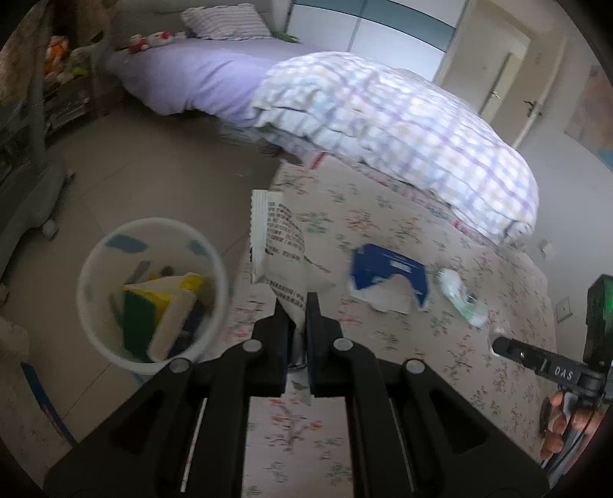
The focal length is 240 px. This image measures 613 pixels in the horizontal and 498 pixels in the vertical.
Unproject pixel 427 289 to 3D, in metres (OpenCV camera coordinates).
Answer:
(0.162, 0.060, 0.259)

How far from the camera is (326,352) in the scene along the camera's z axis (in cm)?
7.7

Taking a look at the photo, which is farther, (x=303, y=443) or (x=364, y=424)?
(x=303, y=443)

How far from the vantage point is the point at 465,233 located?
0.401m

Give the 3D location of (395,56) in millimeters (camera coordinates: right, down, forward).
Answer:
(919, -1739, 1562)

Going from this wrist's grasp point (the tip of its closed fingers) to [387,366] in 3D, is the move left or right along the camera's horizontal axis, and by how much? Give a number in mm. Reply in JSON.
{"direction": "right", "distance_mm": 32}

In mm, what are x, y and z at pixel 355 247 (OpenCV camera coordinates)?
(76, 8, 303)

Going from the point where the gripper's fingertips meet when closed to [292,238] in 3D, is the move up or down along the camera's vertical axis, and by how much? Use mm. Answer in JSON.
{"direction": "up", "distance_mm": 36}

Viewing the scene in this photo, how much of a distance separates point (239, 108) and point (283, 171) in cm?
38.8

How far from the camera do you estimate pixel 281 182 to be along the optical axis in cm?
33.8

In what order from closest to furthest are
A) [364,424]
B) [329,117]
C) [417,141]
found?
[364,424] < [417,141] < [329,117]

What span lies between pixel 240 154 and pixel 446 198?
0.785 metres

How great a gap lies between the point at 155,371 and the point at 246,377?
0.175 m

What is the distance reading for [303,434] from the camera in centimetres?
15.7

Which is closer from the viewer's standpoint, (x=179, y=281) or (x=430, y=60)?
(x=179, y=281)

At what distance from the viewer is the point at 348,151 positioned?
1.442 feet

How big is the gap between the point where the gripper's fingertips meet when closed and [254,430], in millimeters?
132

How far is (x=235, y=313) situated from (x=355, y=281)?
137 mm

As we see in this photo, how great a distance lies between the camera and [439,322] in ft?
0.859

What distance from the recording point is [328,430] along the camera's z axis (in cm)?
16.2

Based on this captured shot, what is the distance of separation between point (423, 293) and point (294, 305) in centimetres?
22.0

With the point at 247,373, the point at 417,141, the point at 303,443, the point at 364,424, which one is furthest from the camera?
the point at 417,141

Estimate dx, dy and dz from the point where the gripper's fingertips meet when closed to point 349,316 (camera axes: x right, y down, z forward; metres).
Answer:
(0.057, 0.046, 0.112)

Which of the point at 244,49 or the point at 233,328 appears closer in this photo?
the point at 233,328

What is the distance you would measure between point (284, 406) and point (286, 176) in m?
0.293

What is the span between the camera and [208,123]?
985mm

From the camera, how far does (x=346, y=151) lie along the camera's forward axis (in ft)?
1.457
